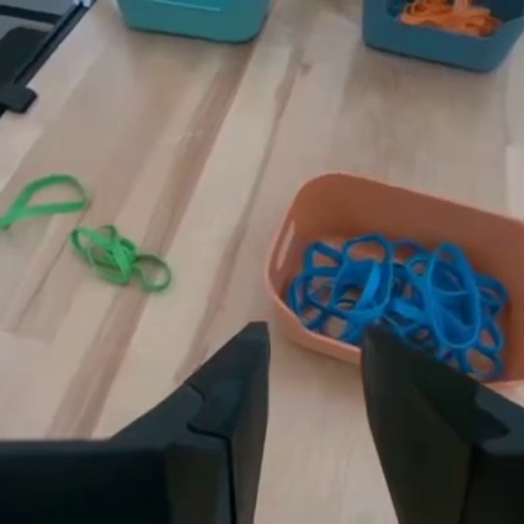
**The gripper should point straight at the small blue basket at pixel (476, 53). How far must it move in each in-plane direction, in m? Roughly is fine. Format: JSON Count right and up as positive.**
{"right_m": 0.17, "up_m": 0.08}

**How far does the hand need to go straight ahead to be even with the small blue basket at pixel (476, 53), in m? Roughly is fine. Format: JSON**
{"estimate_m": 0.37}

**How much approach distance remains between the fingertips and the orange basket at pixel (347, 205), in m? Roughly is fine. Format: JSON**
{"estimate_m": 0.20}

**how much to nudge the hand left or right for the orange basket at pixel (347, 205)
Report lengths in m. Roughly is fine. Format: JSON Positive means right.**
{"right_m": 0.04}

